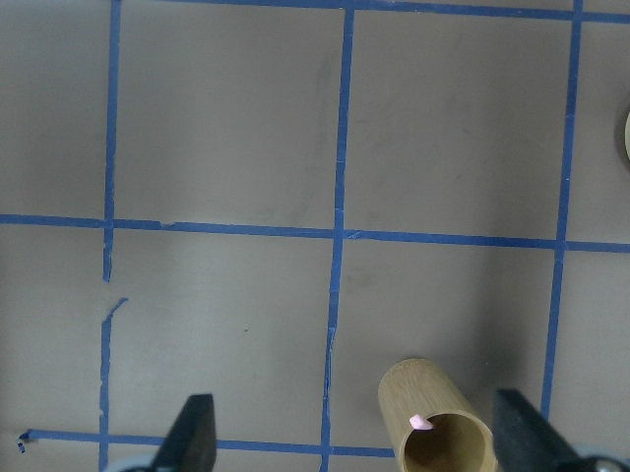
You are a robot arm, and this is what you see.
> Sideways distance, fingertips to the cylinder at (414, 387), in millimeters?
Right: 78 millimeters.
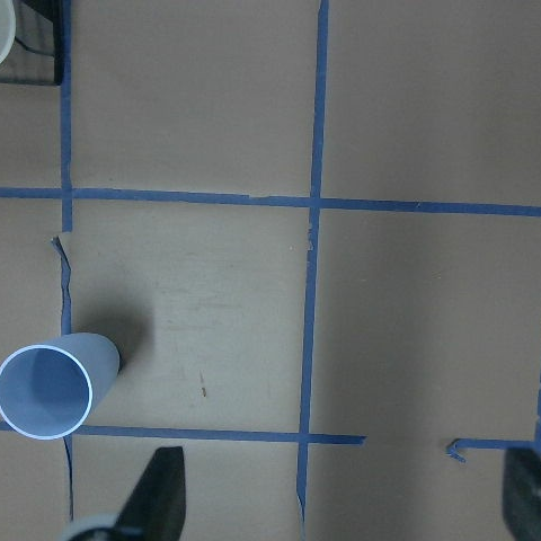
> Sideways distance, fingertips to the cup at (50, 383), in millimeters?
Left: 248 millimeters.
